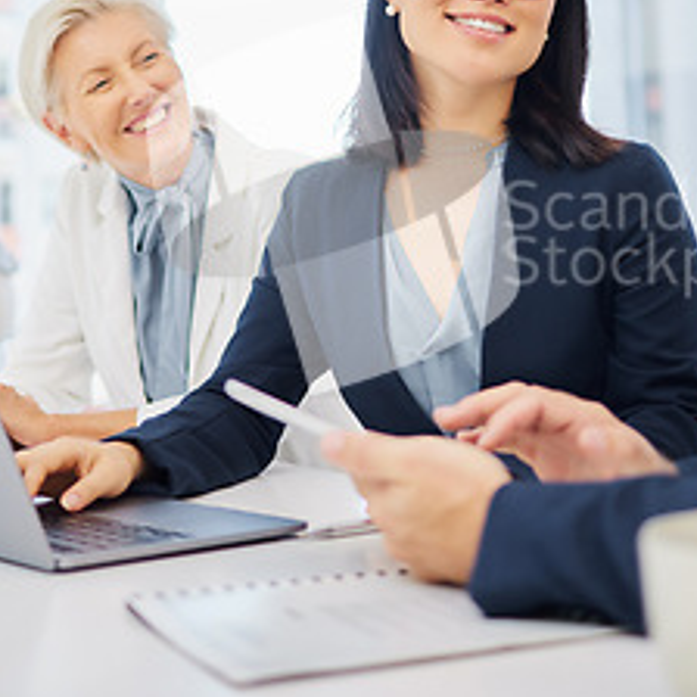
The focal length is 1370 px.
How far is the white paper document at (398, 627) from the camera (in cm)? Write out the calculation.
Edge pixels: (128, 600), (608, 634)
True span ≈ 25.7 cm
Span in pixels = sqrt((608 - 128)^2 + (634 - 600)^2) = 481 px
Depth = focal length * true span / span in pixels = 1370 * 25.7 / 481 = 73.2 cm
